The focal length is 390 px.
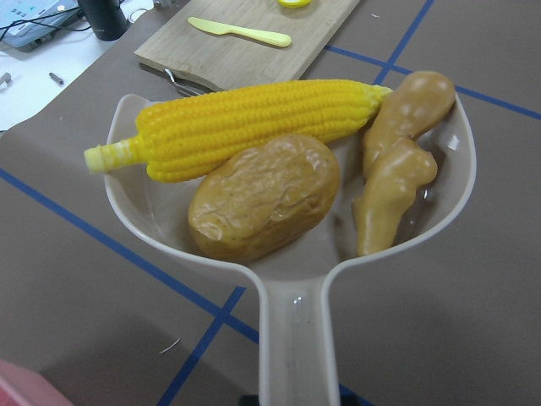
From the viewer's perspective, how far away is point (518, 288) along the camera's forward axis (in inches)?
14.87

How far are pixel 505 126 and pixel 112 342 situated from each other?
0.503 m

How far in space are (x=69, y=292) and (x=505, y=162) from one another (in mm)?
503

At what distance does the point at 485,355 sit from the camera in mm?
352

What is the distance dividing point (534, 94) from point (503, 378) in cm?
35.4

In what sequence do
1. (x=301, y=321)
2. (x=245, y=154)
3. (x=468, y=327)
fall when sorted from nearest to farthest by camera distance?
1. (x=301, y=321)
2. (x=245, y=154)
3. (x=468, y=327)

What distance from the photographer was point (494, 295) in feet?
1.236

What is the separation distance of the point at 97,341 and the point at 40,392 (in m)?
0.073

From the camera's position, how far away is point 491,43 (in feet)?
1.791

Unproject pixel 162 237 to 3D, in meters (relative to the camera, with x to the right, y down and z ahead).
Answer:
(-0.053, 0.016, 0.192)

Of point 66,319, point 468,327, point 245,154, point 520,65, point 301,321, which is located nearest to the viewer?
point 301,321

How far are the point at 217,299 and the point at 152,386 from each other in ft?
0.322

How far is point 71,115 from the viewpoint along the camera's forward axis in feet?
1.807

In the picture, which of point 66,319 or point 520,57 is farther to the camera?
point 520,57

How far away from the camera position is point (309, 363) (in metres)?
0.136

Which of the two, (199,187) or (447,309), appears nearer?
(199,187)

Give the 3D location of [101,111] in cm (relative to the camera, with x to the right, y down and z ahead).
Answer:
(-23.8, -13.2, 55.0)

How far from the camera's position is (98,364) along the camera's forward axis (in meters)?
0.379

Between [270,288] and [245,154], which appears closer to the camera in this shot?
[270,288]

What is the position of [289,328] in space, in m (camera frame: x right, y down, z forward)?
(0.007, 0.045, 0.143)

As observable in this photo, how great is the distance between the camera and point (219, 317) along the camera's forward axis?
15.39 inches

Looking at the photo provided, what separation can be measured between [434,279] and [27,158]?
20.42 inches

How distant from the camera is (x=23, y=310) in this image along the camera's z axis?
41.3cm
